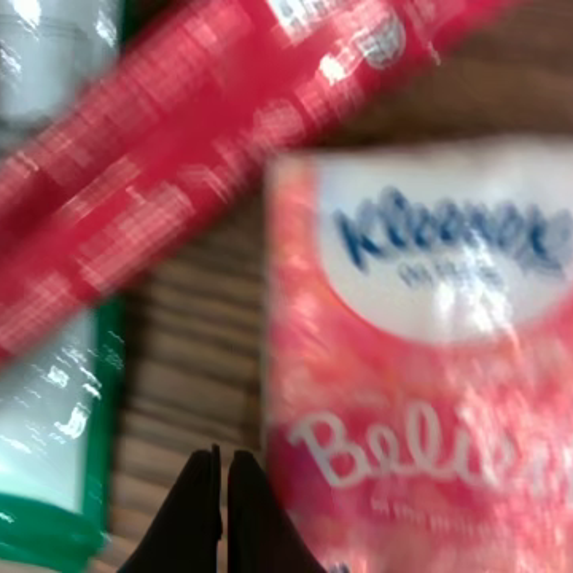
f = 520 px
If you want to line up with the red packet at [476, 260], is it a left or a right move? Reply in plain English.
With the gripper as reference, the red packet at [476, 260] sits to the right.
